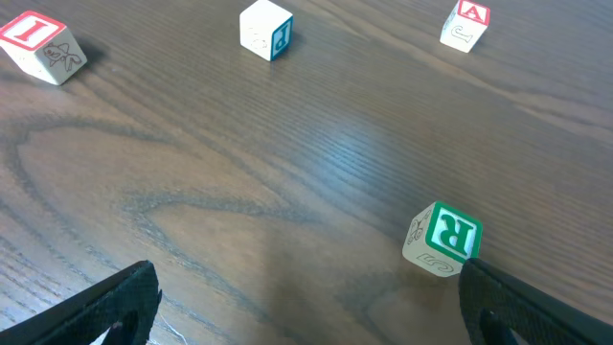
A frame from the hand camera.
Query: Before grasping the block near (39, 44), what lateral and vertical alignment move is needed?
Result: 16.6 centimeters to the left; 6.3 centimeters up.
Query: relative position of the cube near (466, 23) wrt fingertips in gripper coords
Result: 14.3 centimeters to the right; 7.7 centimeters up; 23.2 centimeters forward.
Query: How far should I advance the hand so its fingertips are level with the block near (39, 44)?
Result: 13.5 centimeters.
